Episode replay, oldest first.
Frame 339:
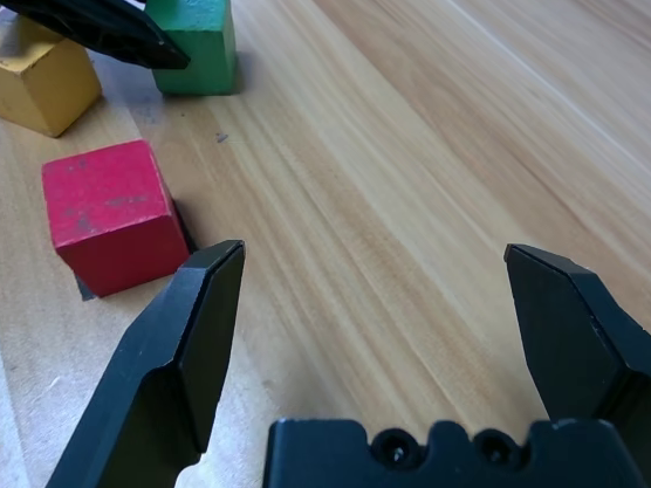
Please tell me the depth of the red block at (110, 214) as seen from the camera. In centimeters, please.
16.1 cm.
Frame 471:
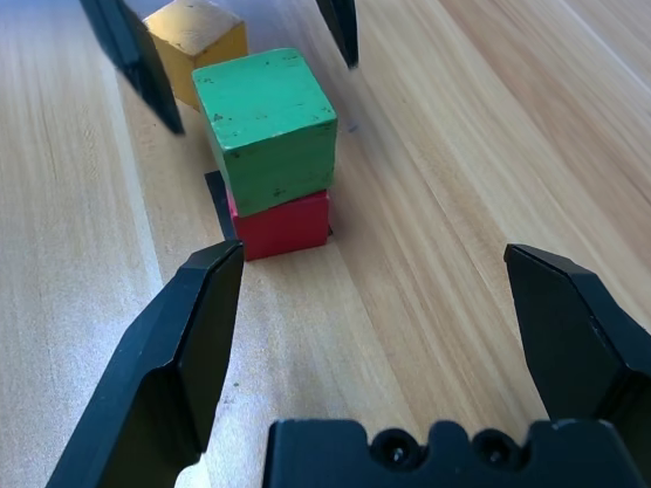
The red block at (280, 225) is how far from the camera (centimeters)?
19.3 cm.
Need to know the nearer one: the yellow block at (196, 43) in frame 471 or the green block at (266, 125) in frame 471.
The green block.
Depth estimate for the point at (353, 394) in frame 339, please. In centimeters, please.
16.9 cm.
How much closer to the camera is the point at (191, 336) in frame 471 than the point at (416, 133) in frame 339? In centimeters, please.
15.7 cm.
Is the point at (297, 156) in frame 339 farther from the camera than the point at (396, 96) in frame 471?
No.
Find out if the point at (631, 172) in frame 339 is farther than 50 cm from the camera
No.
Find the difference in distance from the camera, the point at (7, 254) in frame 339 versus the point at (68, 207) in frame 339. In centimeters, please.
3.2 cm.
